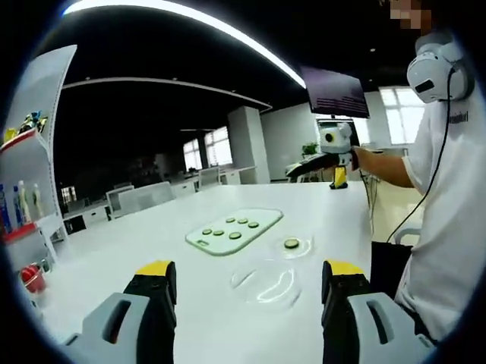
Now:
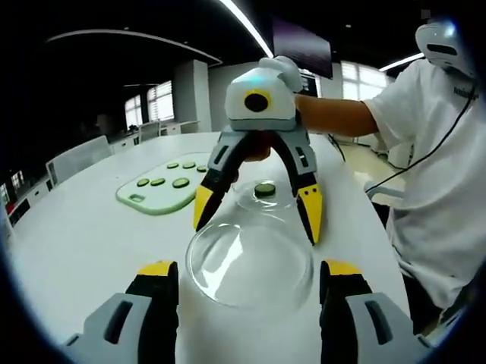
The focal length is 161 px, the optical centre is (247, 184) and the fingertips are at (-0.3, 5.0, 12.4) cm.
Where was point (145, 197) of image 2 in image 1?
[209, 243]
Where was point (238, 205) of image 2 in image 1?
[268, 254]
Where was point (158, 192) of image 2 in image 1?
[219, 240]
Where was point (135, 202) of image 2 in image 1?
[202, 246]
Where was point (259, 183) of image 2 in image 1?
[287, 239]
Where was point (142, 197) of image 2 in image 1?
[207, 243]
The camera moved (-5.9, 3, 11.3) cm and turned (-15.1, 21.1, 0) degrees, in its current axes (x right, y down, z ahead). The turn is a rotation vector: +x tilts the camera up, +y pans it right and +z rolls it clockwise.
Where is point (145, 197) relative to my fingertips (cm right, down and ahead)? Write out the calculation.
In image 1: (209, 243)
Lens distortion: too large to triangulate
Depth ≈ 23.5 cm
Right of the camera ≈ -17.5 cm
Down from the camera ≈ 2.2 cm
From the fingertips = (right, down, depth) − fingertips = (-17.5, 2.2, 23.5) − (-0.3, 5.0, 12.4) = (-17.2, -2.8, 11.1) cm
Between the fingers? no
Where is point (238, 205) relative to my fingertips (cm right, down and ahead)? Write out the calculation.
In image 1: (268, 254)
Lens distortion: too large to triangulate
Depth ≈ 21.7 cm
Right of the camera = (x − centre x) × depth / focal length = (238 − 247) × 21.7 / 161 = -1.2 cm
Down from the camera = (y − centre y) × depth / focal length = (205 − 184) × 21.7 / 161 = 2.8 cm
From the fingertips = (right, down, depth) − fingertips = (-1.2, 2.8, 21.7) − (-0.3, 5.0, 12.4) = (-0.9, -2.2, 9.3) cm
Between the fingers? no
